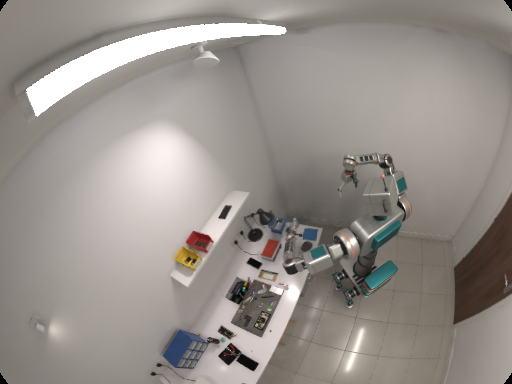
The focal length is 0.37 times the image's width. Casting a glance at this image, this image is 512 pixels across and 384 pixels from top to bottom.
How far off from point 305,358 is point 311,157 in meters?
2.239

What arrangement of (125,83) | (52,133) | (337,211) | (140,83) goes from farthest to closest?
1. (337,211)
2. (140,83)
3. (125,83)
4. (52,133)

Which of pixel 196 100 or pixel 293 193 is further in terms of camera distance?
pixel 293 193

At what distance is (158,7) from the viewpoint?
0.195 m

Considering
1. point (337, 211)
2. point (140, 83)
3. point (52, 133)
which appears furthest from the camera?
point (337, 211)

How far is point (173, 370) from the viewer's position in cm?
100.6

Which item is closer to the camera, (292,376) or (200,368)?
(200,368)

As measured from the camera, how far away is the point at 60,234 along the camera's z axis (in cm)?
54.0

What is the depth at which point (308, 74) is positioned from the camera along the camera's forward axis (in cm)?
138.8

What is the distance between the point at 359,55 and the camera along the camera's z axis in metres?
1.062

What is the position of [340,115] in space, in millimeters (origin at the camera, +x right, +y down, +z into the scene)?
(777, -704, 1523)

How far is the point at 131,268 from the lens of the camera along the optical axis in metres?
0.905

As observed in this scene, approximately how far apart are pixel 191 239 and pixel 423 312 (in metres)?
2.615

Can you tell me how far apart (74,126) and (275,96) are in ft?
5.458

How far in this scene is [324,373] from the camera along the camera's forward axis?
1213mm

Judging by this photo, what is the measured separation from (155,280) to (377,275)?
5.415 feet

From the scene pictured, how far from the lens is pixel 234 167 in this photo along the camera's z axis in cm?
169.9

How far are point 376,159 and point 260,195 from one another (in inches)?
53.27

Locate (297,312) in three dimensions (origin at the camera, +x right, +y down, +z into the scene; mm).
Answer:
(484, 1406, 1860)

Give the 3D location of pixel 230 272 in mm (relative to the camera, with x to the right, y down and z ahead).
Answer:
(-247, 778, 1704)

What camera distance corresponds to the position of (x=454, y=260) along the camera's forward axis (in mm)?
1373

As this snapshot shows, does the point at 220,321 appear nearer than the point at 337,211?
Yes

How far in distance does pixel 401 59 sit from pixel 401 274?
231.0 cm
